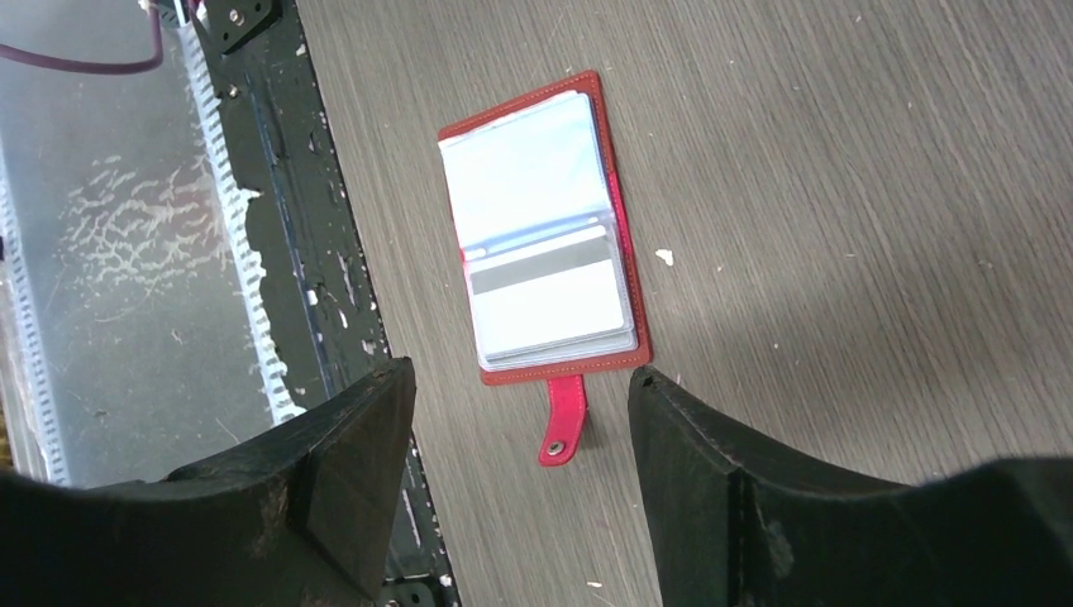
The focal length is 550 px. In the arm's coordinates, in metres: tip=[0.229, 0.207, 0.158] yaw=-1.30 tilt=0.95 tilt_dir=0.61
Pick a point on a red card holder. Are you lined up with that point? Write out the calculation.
Red card holder: pixel (564, 373)
Spot straight below the gripper: (643, 345)
Error right in the picture ≈ -0.044 m
Error up in the picture ≈ -0.017 m
Picture right, in the arm's axes = (cos(yaw), sin(yaw)) = (cos(-1.30), sin(-1.30)) = (0.267, -0.964)
Picture up, in the arm's axes = (-sin(yaw), cos(yaw)) = (0.964, 0.267)
Move = error right × picture right + error up × picture up = -0.044 × (0.267, -0.964) + (-0.017) × (0.964, 0.267) = (-0.028, 0.038) m
New position = tip + move = (0.229, 0.207) + (-0.028, 0.038) = (0.201, 0.245) m
Length of the move = √((-0.028)² + 0.038²) = 0.047 m
Lined up (within 0.02 m)? 0.047 ≥ 0.02, so no
